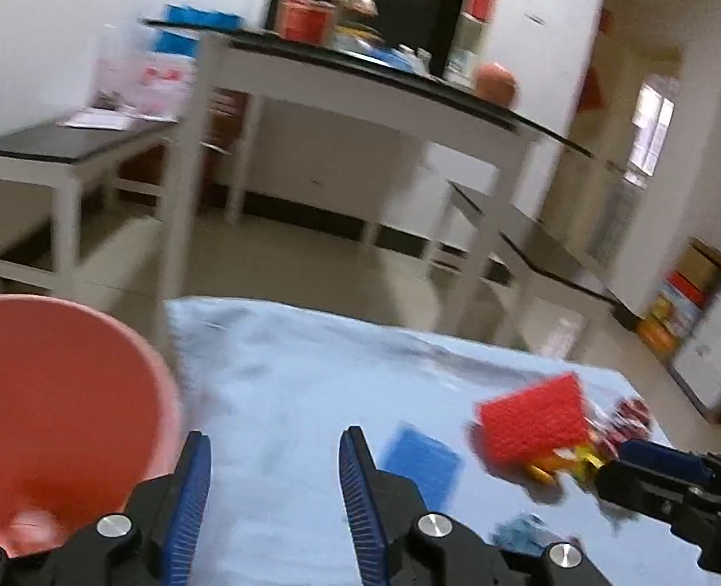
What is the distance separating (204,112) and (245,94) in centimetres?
103.6

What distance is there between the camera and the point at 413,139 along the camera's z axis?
190.0 cm

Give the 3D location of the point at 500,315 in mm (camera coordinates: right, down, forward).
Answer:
(631, 89, 1932)

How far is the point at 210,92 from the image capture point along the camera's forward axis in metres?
0.70

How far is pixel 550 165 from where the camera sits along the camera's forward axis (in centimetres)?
201.3

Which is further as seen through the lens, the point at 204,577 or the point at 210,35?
the point at 210,35

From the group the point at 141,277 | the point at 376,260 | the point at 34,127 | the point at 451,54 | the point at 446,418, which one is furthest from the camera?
the point at 376,260

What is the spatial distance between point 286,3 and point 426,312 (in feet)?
4.09

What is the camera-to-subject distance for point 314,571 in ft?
0.65

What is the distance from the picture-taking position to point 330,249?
1.90 metres

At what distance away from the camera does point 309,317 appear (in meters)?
0.39

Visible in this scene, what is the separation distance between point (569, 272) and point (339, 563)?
3.647ft

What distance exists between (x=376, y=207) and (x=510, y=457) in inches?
70.04

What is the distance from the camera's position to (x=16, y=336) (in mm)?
248

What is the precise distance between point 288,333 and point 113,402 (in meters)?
0.15

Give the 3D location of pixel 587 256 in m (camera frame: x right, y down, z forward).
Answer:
(1.809, -0.312, 3.210)

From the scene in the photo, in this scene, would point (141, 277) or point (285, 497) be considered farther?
point (141, 277)

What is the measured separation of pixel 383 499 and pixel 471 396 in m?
0.33

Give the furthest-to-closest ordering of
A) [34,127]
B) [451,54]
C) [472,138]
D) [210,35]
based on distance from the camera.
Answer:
[451,54] → [34,127] → [472,138] → [210,35]

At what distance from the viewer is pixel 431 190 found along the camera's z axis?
2.02 m

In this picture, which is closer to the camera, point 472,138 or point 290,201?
point 472,138

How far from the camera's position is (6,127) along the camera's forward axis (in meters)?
0.82

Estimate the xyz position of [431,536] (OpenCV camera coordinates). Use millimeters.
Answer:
(15, 44, 74)
